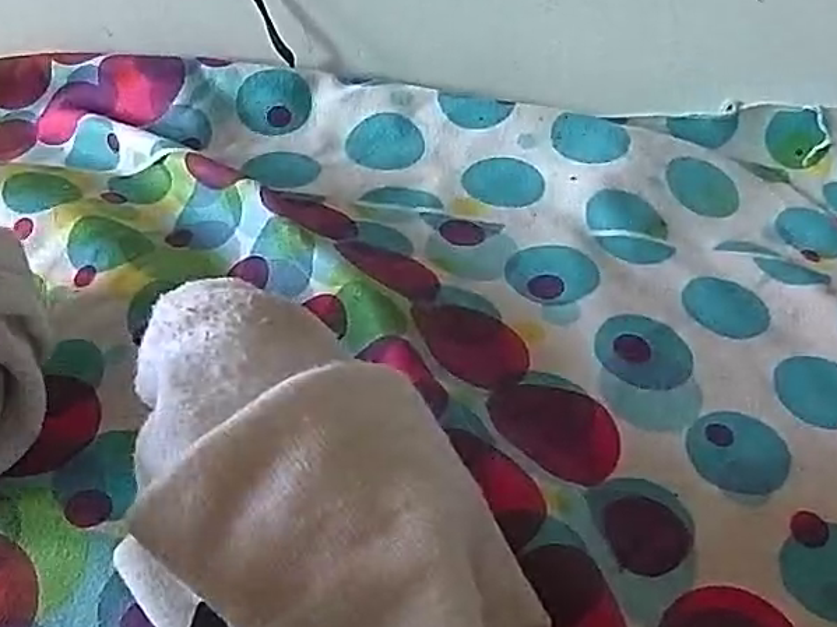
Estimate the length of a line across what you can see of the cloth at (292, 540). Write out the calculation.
Actual size ~ 5.1 cm
Opposite edges: (149, 617), (454, 453)
Size in pixels = sqrt((454 - 149)**2 + (617 - 453)**2) = 346 px
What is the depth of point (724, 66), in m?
0.244
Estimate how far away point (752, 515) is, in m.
0.161
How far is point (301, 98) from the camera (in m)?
0.269
